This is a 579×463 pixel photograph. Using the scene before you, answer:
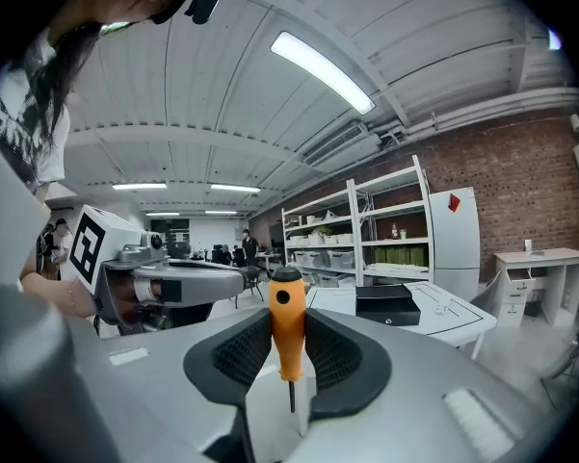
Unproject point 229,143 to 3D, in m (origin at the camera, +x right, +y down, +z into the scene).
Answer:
(-0.966, -1.433, 2.078)

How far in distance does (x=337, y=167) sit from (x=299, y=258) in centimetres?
210.3

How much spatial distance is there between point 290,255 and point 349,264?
188.7 centimetres

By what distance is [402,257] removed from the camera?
1734mm

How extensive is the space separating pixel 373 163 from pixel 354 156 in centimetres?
39.7

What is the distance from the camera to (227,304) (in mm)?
2494

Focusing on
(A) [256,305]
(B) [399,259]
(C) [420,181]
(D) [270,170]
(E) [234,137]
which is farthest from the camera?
(D) [270,170]

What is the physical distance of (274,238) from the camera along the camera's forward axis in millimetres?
4817

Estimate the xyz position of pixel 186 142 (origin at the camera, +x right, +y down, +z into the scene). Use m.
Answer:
(-1.761, -1.537, 1.979)

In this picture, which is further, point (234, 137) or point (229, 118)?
point (234, 137)

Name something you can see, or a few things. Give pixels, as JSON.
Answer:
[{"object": "screwdriver", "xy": [289, 317]}]

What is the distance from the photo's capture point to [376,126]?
1.895 m

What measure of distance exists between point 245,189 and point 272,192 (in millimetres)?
1517

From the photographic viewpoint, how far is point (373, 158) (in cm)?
227.5

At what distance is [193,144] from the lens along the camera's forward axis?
6.819ft

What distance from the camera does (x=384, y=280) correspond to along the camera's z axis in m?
2.186

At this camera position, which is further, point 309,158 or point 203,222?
point 203,222

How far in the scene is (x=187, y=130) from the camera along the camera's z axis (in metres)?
1.676
